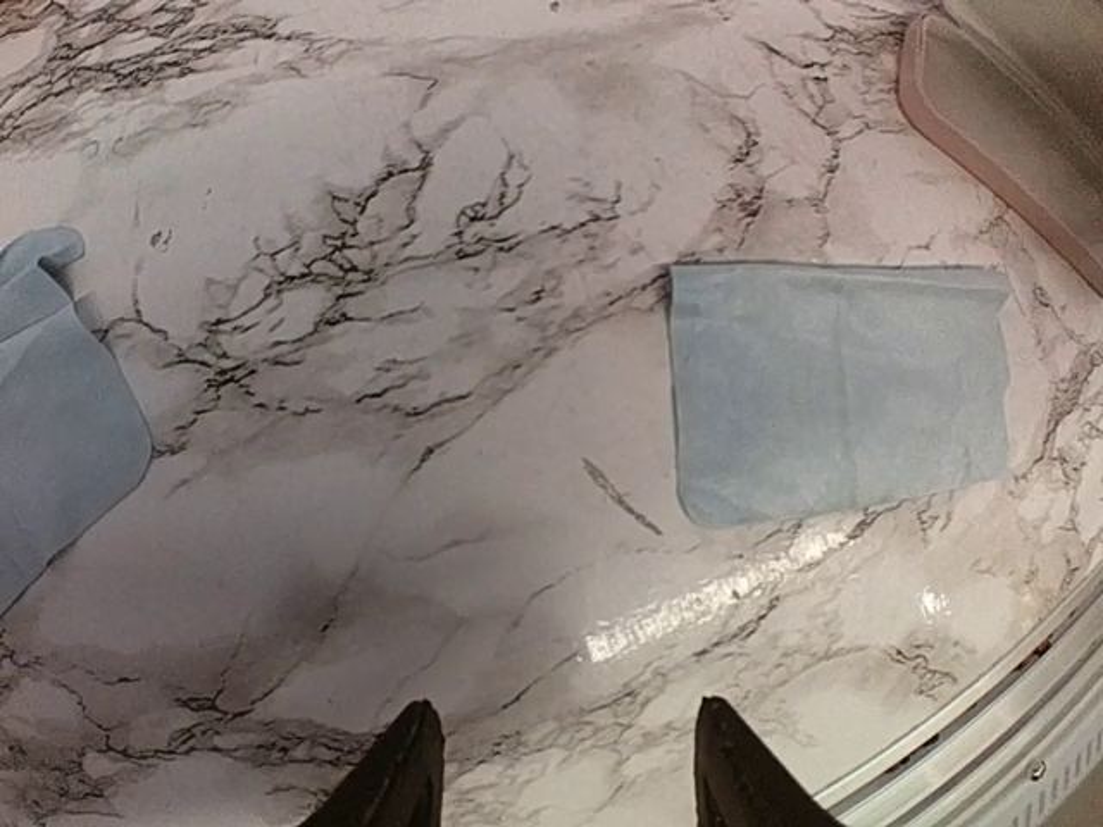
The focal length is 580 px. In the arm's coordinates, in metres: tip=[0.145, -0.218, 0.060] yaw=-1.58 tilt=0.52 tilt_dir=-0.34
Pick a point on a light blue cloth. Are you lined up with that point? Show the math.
Light blue cloth: at (840, 388)
Going straight down, the gripper lands at: (531, 640)
Error right in the picture: about 0.095 m
Error up in the picture: about 0.067 m
Picture right, in the arm's axes = (cos(yaw), sin(yaw)) = (cos(-1.58), sin(-1.58)) = (-0.009, -1.000)
Picture up, in the arm's axes = (-sin(yaw), cos(yaw)) = (1.000, -0.009)
Move = error right * picture right + error up * picture up = 0.095 * (-0.009, -1.000) + 0.067 * (1.000, -0.009) = (0.066, -0.096) m
Target = tip + move = (0.145, -0.218) + (0.066, -0.096) = (0.211, -0.314) m
Length of the move = sqrt(0.066^2 + (-0.096)^2) = 0.116 m
Lined up (within 0.02 m)? 0.116 >= 0.02, so no
